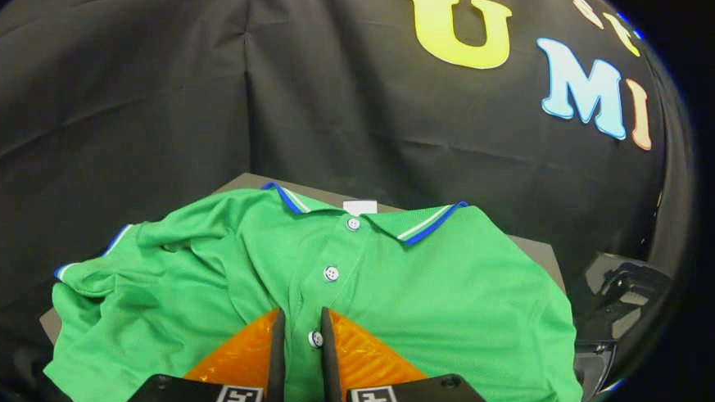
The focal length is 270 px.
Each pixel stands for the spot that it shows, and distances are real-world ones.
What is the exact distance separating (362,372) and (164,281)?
15.0 cm

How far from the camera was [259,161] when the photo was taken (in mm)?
798

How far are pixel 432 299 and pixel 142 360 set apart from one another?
0.591ft

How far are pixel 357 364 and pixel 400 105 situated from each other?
742 millimetres

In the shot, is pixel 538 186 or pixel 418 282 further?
pixel 538 186

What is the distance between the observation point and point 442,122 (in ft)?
2.328

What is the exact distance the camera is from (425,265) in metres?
0.184

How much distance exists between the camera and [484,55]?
1.949 ft

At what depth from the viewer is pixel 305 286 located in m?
0.155

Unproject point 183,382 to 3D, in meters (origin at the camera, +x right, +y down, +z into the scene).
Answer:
(-0.051, 0.066, 0.051)

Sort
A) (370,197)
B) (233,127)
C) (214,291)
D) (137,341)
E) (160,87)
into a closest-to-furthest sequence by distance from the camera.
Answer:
(137,341)
(214,291)
(160,87)
(233,127)
(370,197)

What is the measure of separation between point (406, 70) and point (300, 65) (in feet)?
0.966

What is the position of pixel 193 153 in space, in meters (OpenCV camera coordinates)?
(-0.424, -0.151, 0.602)

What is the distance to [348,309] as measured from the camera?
150mm

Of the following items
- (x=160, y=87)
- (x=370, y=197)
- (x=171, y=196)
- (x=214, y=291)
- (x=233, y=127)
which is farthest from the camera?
(x=370, y=197)

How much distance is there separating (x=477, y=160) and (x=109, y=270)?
2.715ft

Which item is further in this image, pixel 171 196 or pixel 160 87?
pixel 171 196

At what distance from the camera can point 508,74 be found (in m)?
0.600

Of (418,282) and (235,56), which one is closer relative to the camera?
(418,282)

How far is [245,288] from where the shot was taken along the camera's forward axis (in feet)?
0.490

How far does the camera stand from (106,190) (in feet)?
1.365

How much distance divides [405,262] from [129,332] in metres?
0.193

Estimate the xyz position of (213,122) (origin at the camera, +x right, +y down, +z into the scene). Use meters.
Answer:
(-0.378, -0.252, 0.620)
